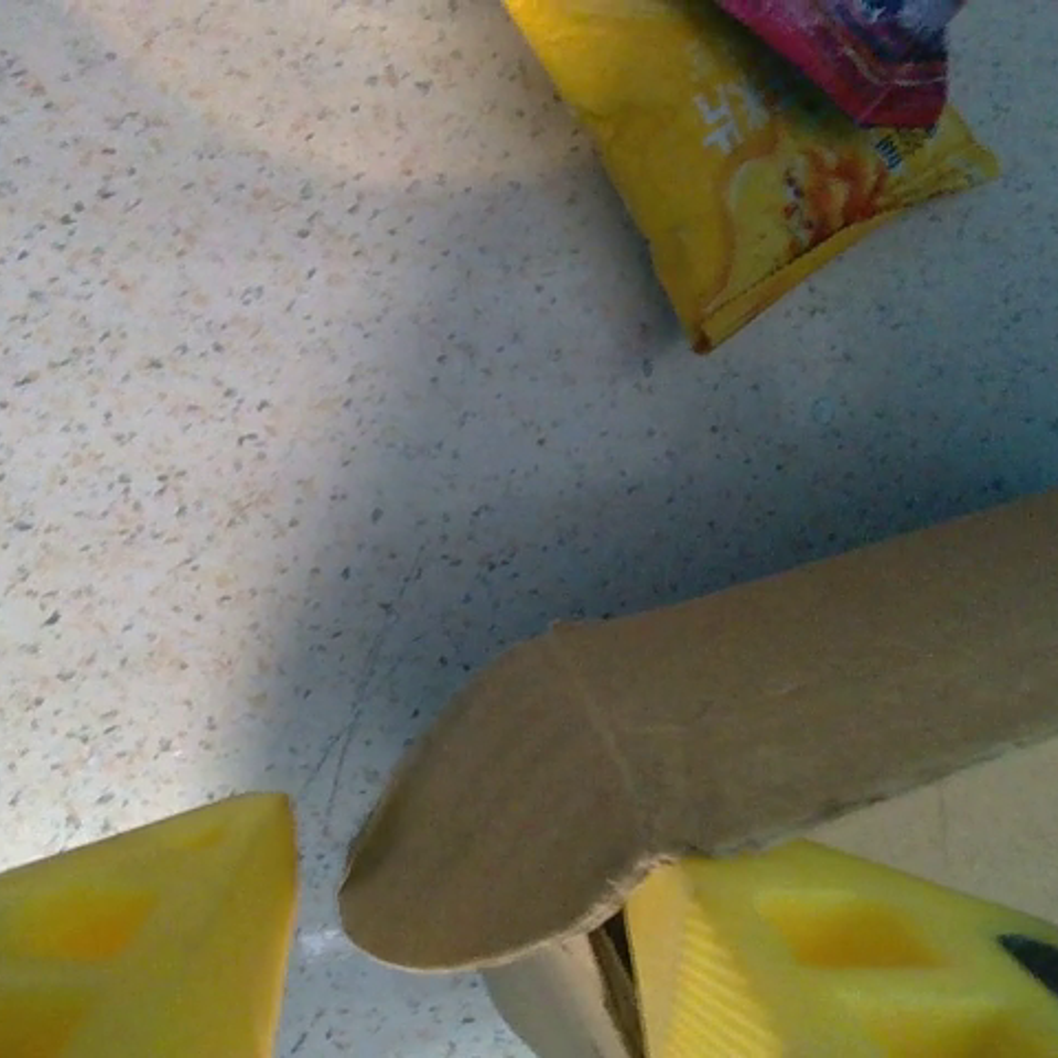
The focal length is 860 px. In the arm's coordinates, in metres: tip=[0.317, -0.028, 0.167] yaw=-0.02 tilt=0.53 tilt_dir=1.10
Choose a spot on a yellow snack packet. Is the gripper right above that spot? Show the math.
Yellow snack packet: at (743, 175)
Spot straight below the gripper: (327, 647)
Error right in the image ≈ 0.107 m
Error up in the image ≈ 0.130 m
Image right, in the arm's axes = (cos(yaw), sin(yaw)) = (cos(-0.02), sin(-0.02)) = (1.000, -0.020)
Image up, in the arm's axes = (-sin(yaw), cos(yaw)) = (0.020, 1.000)
Move = error right × image right + error up × image up = 0.107 × (1.000, -0.020) + 0.130 × (0.020, 1.000) = (0.110, 0.128) m
New position = tip + move = (0.317, -0.028) + (0.110, 0.128) = (0.427, 0.100) m
Length of the move = √(0.110² + 0.128²) = 0.169 m
Lined up (within 0.02 m)? 0.169 ≥ 0.02, so no
